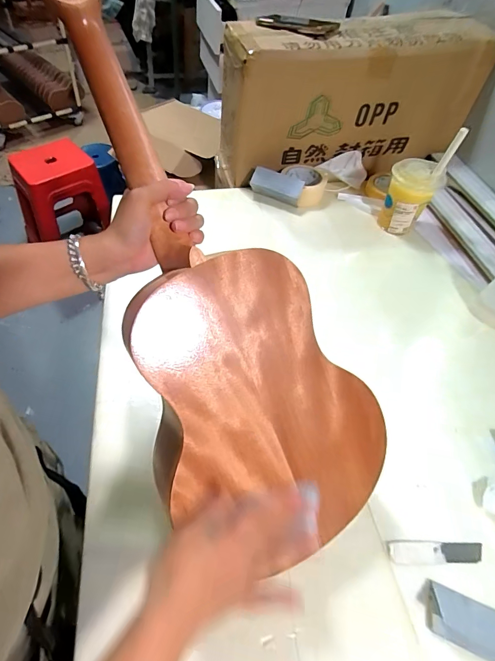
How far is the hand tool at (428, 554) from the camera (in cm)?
39.8
